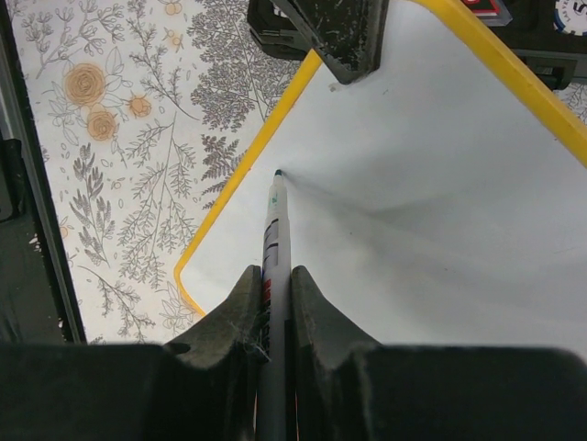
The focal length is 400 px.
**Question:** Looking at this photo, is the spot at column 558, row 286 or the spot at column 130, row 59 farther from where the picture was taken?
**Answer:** spot at column 130, row 59

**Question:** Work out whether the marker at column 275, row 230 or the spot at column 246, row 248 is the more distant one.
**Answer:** spot at column 246, row 248

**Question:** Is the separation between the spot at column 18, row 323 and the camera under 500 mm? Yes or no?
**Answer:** yes

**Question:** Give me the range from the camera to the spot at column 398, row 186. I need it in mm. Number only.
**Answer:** 154

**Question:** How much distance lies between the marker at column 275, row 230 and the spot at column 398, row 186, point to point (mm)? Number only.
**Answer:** 50

